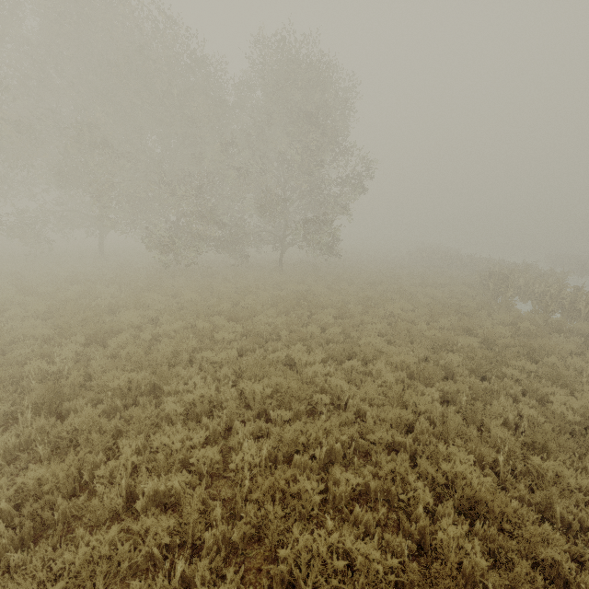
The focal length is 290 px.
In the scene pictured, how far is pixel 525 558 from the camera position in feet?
11.5

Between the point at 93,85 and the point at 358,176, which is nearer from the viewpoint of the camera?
the point at 93,85

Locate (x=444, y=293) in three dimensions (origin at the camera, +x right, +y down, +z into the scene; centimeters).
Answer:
(896, -8, 1764)

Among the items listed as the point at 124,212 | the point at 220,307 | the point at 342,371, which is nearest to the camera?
the point at 342,371

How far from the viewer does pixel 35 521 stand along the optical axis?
362 cm

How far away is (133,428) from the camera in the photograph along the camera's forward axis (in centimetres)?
497

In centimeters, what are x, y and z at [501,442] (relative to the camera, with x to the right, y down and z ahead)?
(376, 269, 536)

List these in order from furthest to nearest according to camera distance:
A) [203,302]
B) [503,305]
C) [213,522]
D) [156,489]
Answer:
[503,305] > [203,302] > [156,489] > [213,522]

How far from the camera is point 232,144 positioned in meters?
15.8

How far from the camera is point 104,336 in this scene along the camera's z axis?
8.78m

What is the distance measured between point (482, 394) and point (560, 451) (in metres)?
1.91

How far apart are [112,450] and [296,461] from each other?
3.11m

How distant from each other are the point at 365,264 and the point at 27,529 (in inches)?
1023

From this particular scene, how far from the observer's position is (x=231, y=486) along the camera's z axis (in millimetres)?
4418

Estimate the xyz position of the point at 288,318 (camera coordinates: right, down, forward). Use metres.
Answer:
(-0.23, 0.93, 11.28)

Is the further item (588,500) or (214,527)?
(588,500)

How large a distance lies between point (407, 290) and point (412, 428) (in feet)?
36.7

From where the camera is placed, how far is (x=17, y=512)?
3637mm

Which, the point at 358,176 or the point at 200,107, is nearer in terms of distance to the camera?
the point at 200,107

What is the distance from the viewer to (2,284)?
41.5ft

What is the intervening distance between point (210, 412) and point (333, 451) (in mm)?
2640

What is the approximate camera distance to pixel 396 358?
7.67m
